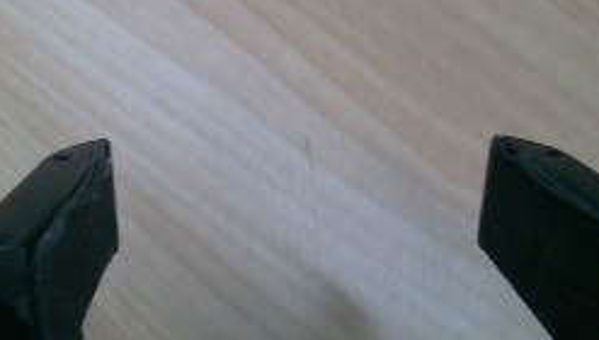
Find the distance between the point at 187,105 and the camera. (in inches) 5.8 in.
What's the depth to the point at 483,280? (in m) 0.147 m.
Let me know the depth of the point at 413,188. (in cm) 15.3 cm.
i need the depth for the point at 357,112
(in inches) 6.3 in.
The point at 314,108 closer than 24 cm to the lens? Yes.
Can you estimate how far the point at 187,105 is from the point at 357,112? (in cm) 5.1 cm.
